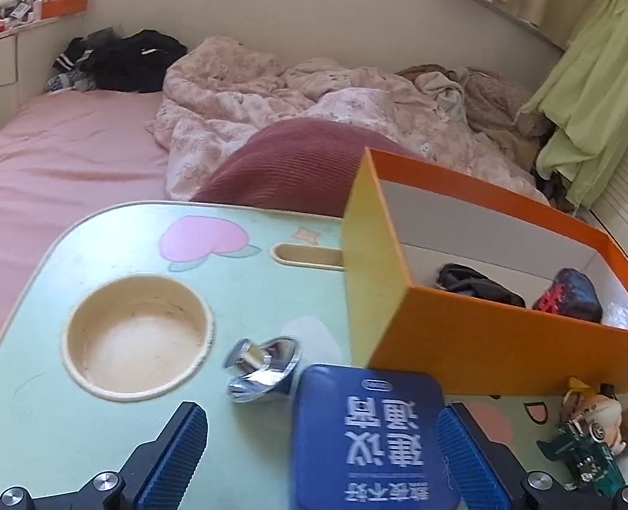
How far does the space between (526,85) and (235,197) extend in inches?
58.76

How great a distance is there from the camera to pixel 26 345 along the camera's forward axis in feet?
0.454

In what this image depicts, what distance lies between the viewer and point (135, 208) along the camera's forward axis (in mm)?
246

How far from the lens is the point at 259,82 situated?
1035 millimetres

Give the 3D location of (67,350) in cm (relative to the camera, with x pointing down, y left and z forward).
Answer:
(4.1, 12.2, 14.3)

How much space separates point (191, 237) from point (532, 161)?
123.6cm

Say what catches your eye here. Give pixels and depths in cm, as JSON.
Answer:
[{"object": "mint-green lap table", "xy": [49, 448], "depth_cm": 10.4}, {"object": "open orange box", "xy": [496, 344], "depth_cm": 13.9}, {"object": "green toy car", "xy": [583, 448], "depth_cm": 12.8}, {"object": "flat blue case", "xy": [368, 442], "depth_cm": 11.9}]

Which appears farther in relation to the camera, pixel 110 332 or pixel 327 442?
pixel 110 332

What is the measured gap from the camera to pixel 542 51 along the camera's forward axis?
1.111m

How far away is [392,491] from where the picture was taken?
10.5 centimetres

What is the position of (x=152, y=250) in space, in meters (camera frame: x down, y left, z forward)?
(-0.006, 0.101, 0.213)

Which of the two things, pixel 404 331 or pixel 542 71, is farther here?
pixel 542 71

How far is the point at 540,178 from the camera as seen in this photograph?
42.60 inches

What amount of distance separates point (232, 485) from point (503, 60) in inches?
62.53

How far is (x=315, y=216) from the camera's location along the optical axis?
27.8cm

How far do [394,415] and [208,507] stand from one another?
81 mm

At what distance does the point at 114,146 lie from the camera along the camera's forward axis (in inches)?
28.49

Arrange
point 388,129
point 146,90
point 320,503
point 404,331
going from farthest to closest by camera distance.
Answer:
point 146,90
point 388,129
point 404,331
point 320,503
